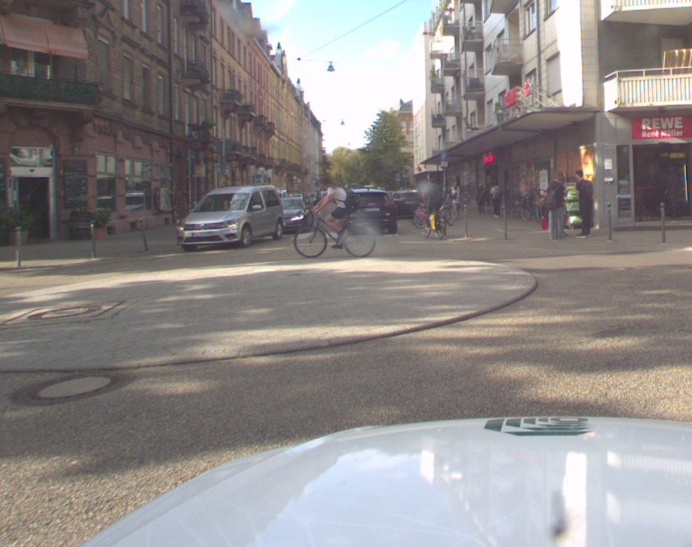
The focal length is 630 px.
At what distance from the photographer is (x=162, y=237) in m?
26.6

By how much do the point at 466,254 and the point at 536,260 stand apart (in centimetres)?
233

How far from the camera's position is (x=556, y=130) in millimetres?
21325

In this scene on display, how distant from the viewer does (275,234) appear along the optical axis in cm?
2203

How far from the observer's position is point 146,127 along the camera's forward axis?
31544 mm

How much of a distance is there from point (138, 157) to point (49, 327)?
2440cm

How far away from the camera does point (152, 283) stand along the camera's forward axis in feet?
36.7

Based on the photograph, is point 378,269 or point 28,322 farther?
point 378,269

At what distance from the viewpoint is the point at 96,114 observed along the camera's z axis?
2544cm

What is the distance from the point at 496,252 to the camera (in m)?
13.6

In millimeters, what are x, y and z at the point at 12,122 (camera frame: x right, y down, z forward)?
(-10198, -4999, 23733)

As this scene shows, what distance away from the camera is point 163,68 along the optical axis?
112ft

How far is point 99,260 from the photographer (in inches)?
742

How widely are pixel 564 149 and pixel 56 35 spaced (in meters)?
17.4

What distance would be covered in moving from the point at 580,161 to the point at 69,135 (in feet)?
57.4

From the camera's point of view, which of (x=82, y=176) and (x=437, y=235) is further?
(x=82, y=176)

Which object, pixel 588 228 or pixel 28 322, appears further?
pixel 588 228

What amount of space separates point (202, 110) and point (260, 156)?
61.0 feet

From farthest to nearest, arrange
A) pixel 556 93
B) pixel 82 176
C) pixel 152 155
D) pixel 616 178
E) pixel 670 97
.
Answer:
pixel 152 155, pixel 82 176, pixel 556 93, pixel 616 178, pixel 670 97

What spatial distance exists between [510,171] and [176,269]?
1995cm

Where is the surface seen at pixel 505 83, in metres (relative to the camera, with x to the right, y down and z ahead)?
(7.16, -8.43, 27.27)

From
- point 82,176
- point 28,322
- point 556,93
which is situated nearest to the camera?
point 28,322

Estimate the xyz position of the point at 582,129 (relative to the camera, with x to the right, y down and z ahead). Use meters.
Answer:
(7.45, -4.40, 18.64)
